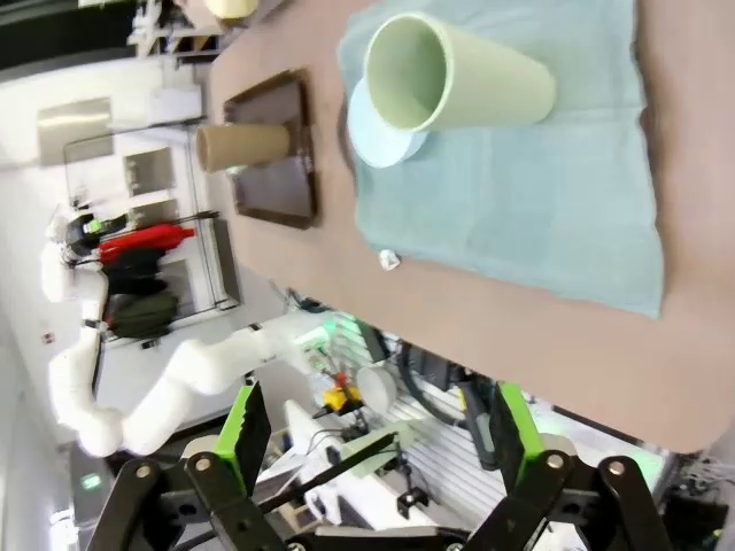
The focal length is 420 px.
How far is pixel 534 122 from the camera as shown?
1.107 feet

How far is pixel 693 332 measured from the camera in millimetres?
281

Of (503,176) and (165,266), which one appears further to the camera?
(165,266)

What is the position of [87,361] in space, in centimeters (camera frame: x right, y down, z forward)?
(-74.2, 19.8, 90.1)

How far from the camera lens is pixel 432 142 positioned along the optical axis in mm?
457

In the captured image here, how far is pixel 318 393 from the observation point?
1.271 meters

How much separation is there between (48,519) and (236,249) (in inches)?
125.87

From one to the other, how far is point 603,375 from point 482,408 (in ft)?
1.113

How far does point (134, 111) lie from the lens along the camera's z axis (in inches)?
130.90

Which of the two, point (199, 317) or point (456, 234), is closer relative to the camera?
point (456, 234)

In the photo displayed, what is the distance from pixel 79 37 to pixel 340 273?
13.560ft

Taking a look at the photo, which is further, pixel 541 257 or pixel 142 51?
pixel 142 51

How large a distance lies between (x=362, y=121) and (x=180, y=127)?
13.146ft

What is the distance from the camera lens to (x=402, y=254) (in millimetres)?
552

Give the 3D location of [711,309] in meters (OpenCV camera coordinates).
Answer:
(0.281, 0.020, 0.263)

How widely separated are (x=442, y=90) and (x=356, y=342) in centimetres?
76.7

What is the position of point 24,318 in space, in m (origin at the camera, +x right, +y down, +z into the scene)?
(-3.253, 0.311, 2.931)

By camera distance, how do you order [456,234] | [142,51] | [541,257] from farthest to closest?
[142,51]
[456,234]
[541,257]

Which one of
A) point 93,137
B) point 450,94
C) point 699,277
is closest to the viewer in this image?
point 450,94

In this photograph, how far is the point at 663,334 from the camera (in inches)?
12.05

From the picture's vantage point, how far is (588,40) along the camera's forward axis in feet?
0.913

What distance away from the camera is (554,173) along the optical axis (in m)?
0.351

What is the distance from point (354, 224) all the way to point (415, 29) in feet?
1.274
